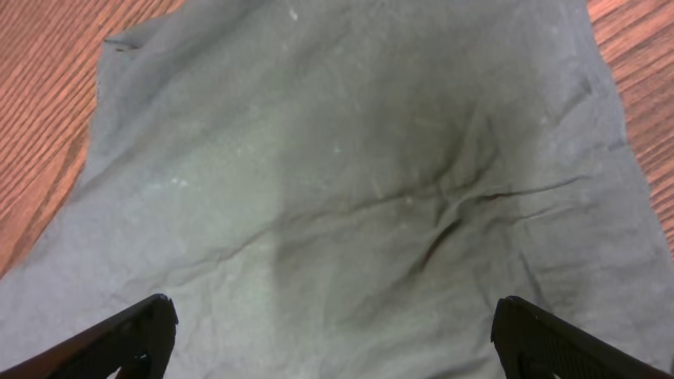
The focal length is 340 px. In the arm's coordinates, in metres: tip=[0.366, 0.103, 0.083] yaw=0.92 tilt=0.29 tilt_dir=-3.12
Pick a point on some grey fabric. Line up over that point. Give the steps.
Grey fabric: at (361, 173)
Spot straight below the gripper: (365, 218)
Offset right in the picture ≈ -0.003 m
Offset up in the picture ≈ 0.025 m
Picture right, in the arm's axes = (cos(yaw), sin(yaw)) = (cos(0.92), sin(0.92)) = (0.606, 0.796)
Picture up, in the arm's axes = (-sin(yaw), cos(yaw)) = (-0.796, 0.606)
Move = offset right × picture right + offset up × picture up = -0.003 × (0.606, 0.796) + 0.025 × (-0.796, 0.606) = (-0.022, 0.013) m
Goal = tip + move = (0.366, 0.103) + (-0.022, 0.013) = (0.344, 0.116) m
Length of the move = √((-0.022)² + 0.013²) = 0.026 m
Lined up already (within 0.02 m)? 0.026 ≥ 0.02, so no
